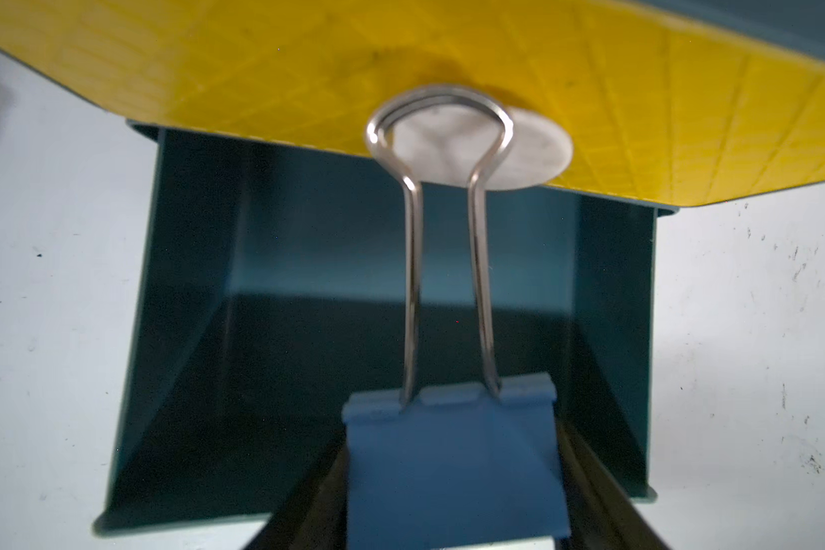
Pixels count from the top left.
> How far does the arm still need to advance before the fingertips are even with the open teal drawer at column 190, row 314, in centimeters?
Approximately 4.1 centimeters.
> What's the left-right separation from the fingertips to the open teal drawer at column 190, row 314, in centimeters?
From here, 10.1 centimeters to the left.
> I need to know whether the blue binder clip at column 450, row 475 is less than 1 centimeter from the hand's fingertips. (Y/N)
N
